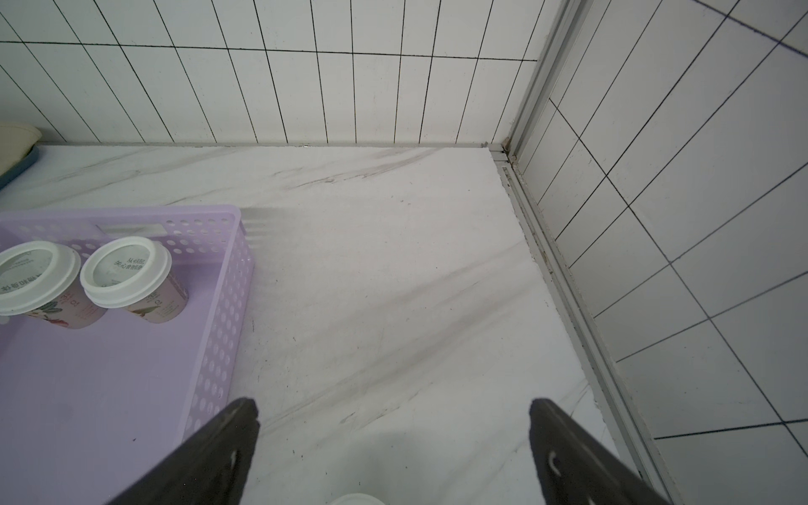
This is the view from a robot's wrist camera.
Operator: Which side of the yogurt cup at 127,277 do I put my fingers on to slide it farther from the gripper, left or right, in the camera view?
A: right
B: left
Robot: A
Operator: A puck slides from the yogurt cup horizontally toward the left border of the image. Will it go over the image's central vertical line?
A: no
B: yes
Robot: A
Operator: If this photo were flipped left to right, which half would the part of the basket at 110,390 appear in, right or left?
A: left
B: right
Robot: B
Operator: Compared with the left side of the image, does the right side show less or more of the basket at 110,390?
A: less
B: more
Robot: A
